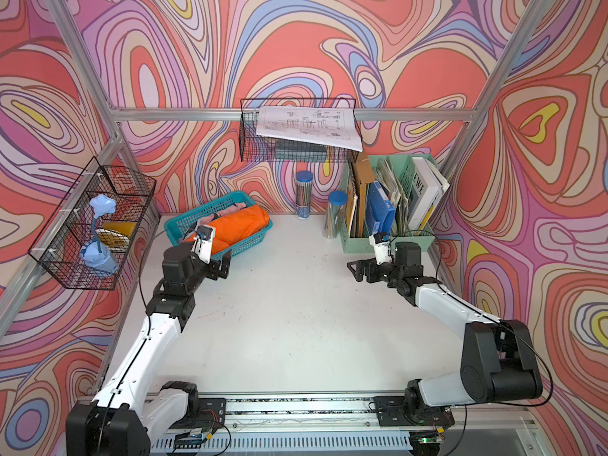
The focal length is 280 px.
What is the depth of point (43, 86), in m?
0.670
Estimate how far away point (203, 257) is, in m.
0.699
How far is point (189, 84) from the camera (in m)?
0.862
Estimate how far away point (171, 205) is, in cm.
122.5
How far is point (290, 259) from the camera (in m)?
1.080
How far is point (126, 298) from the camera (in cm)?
102.5
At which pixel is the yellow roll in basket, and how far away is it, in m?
(114, 235), 0.716 m
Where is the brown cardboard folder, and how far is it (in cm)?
(363, 168), 90.3 cm
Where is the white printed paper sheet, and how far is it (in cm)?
(327, 127), 84.6 cm
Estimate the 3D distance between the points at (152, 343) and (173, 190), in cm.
80.2
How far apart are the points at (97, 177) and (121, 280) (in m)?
0.378
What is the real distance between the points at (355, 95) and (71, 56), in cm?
82.4
